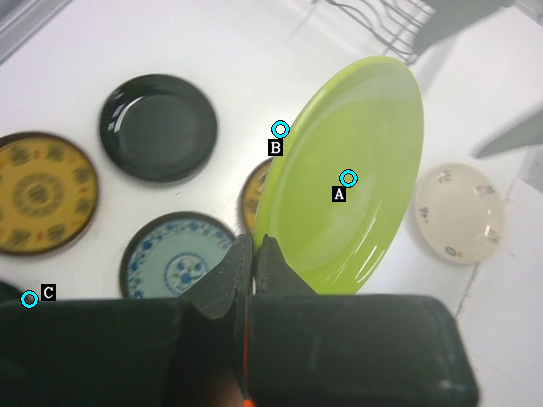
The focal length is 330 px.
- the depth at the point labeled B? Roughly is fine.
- 19 inches
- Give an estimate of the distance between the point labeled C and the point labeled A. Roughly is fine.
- 15 inches
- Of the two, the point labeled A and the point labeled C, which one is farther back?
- The point labeled C
